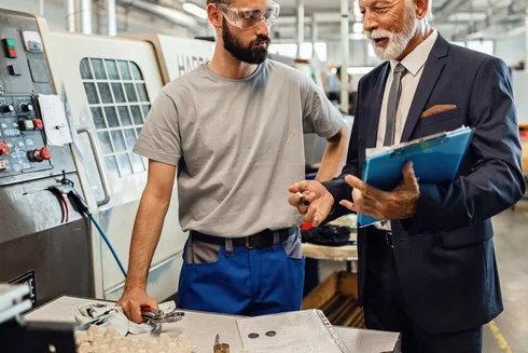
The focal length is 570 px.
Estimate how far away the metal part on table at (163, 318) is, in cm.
124.0
